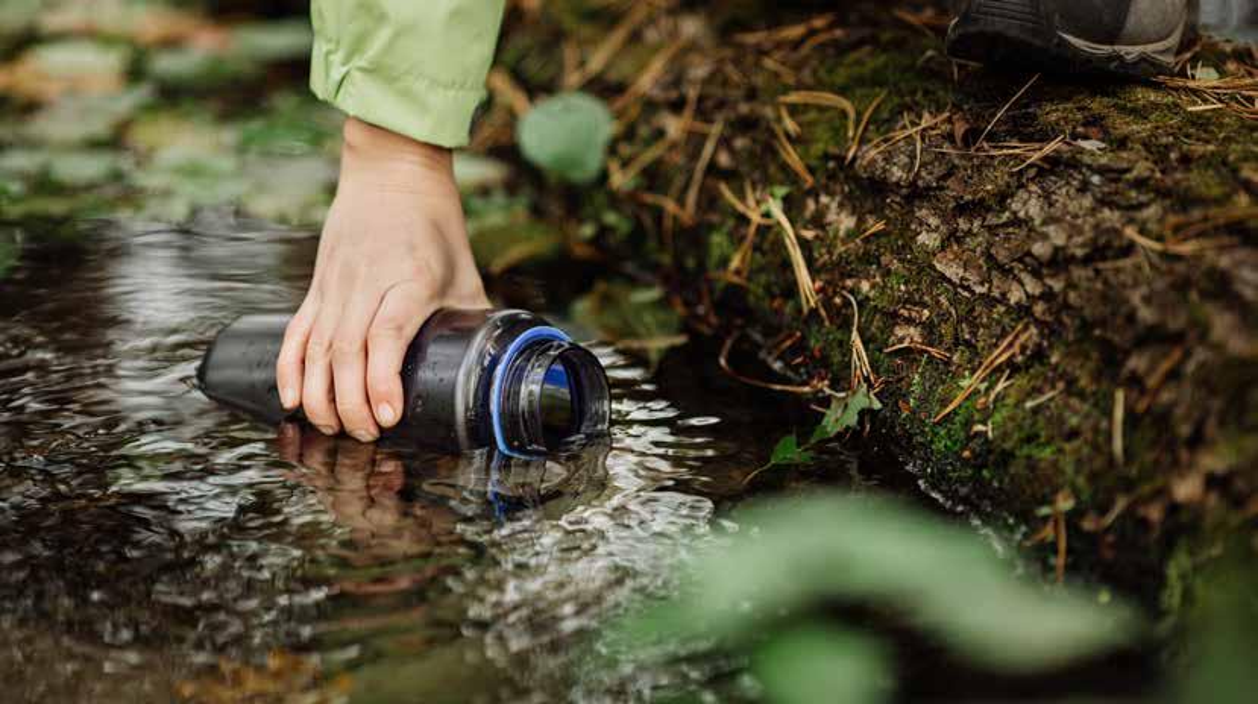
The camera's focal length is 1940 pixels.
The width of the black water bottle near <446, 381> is 3 inches.
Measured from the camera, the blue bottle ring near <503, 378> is 37 inches away.
